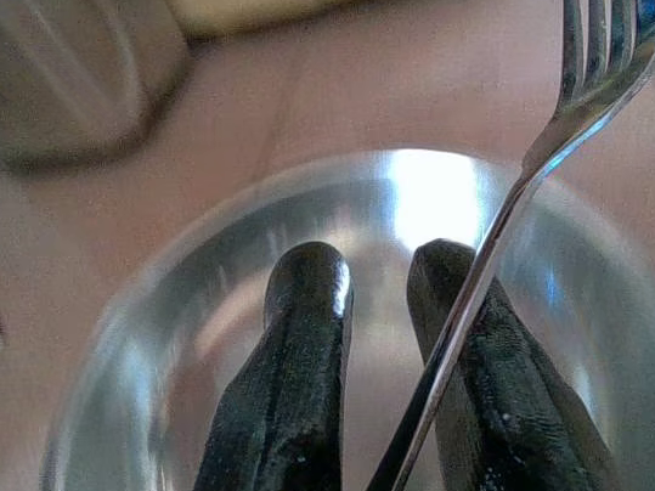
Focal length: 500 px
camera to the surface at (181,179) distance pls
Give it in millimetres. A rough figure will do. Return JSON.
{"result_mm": 267}
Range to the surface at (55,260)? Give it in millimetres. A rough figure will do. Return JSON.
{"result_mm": 254}
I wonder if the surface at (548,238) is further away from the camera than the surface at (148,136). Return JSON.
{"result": false}
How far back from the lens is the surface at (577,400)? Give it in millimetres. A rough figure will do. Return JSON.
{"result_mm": 61}
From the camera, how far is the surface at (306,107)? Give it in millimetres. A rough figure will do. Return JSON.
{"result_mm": 278}
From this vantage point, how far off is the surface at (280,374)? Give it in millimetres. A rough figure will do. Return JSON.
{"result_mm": 65}
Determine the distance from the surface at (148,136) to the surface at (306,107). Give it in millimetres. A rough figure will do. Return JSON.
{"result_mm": 91}
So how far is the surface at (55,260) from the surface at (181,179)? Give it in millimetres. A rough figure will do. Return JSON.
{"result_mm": 74}
